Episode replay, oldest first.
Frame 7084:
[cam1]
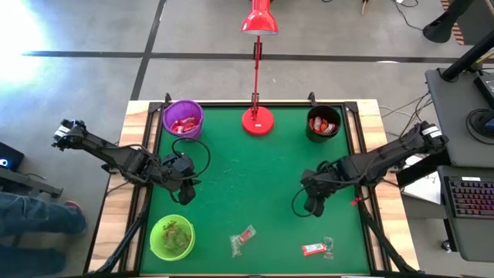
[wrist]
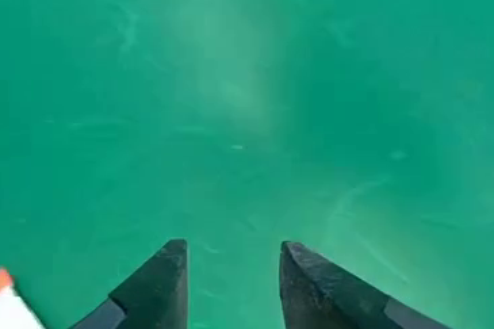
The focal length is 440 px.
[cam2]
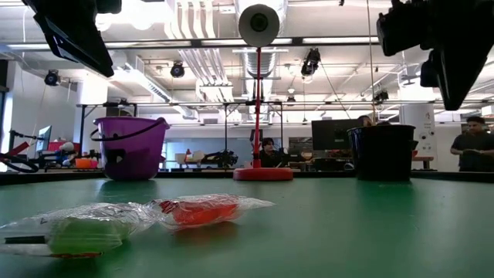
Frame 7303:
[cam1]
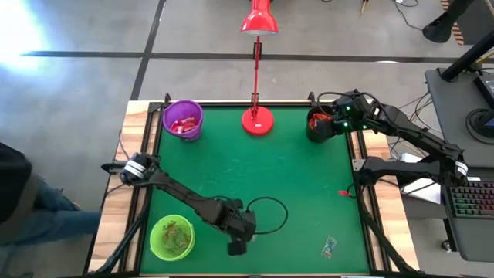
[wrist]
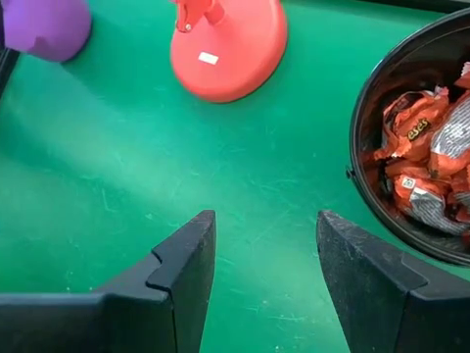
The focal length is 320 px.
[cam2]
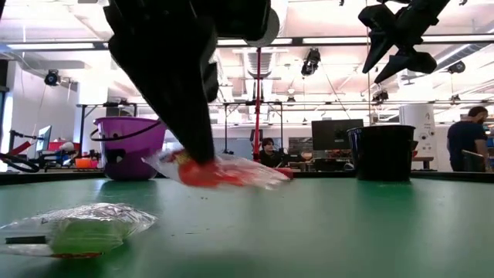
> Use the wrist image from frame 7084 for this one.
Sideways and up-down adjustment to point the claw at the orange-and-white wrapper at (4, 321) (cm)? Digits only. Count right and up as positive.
[-12.3, -10.0]
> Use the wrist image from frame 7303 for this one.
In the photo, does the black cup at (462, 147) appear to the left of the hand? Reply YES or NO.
NO
